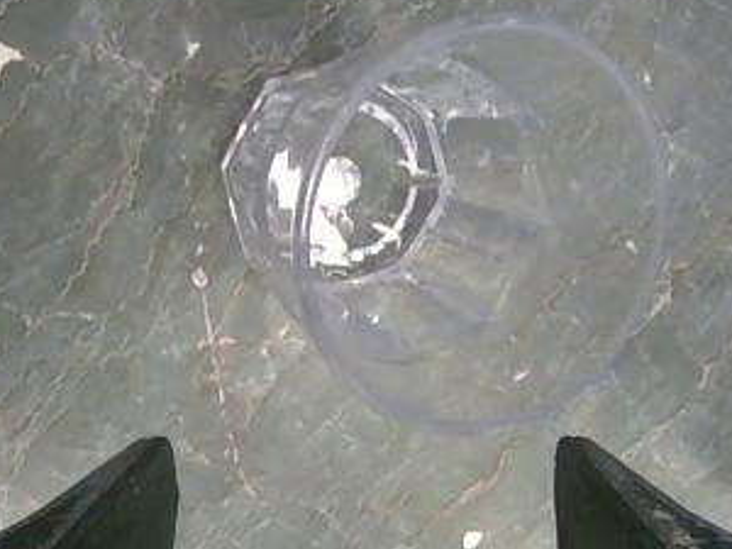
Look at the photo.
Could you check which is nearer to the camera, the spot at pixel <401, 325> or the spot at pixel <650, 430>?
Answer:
The spot at pixel <401, 325>.
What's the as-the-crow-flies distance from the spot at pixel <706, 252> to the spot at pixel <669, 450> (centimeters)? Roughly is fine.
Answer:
Approx. 7 cm.
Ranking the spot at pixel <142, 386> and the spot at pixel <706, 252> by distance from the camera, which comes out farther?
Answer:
The spot at pixel <706, 252>.
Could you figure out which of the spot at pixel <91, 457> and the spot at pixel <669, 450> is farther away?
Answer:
The spot at pixel <669, 450>.
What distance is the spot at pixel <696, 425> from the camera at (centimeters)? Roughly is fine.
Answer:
Approx. 34 cm.
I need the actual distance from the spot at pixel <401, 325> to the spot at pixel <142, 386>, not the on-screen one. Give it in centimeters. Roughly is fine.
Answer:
Approx. 8 cm.
